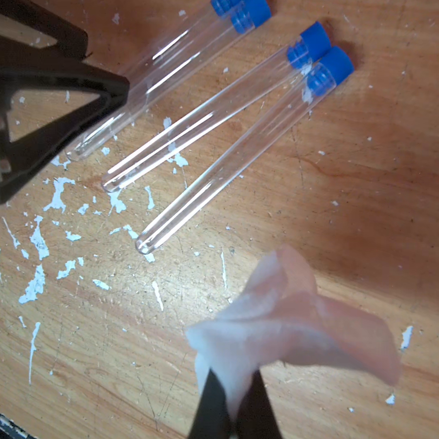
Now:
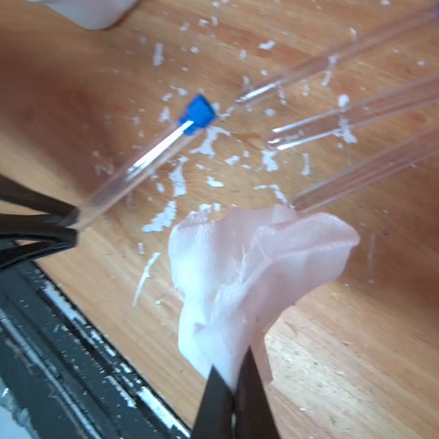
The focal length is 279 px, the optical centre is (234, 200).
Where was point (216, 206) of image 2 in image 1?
[80, 261]
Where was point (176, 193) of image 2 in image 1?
[41, 256]
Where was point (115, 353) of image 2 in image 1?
[26, 435]
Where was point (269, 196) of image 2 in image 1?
[125, 237]
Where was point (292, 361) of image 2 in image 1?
[180, 398]
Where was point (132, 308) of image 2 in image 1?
[29, 385]
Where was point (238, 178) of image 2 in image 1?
[93, 226]
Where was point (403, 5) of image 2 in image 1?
[196, 12]
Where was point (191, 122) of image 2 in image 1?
moved
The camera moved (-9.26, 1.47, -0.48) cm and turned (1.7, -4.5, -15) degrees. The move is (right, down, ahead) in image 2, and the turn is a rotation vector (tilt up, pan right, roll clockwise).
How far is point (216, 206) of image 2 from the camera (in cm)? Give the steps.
Same point in image 1: (80, 261)
Lens distortion: small
With the camera's turn undone = (80, 261) rotated by (-1.7, 4.5, 15) degrees = (96, 229)
Parallax in x = 96 − 216 = -120 px
Pixels from centre = 96 − 234 = -138 px
Depth = (focal length × move right − pixels from centre × move ahead) ÷ parallax = (279 × (-9.26) − (-138) × (-0.48)) ÷ (-120) = (-2583.54 − 66.24) ÷ (-120) = -2649.78 ÷ (-120) = 22.1 cm
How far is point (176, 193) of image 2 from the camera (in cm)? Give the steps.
Same point in image 1: (41, 256)
Lens distortion: small
With the camera's turn undone = (41, 256) rotated by (-1.7, 4.5, 15) degrees = (63, 215)
Parallax in x = 63 − 176 = -113 px
Pixels from centre = 63 − 234 = -171 px
Depth = (focal length × move right − pixels from centre × move ahead) ÷ parallax = (279 × (-9.26) − (-171) × (-0.48)) ÷ (-113) = (-2583.54 − 82.08) ÷ (-113) = -2665.62 ÷ (-113) = 23.6 cm
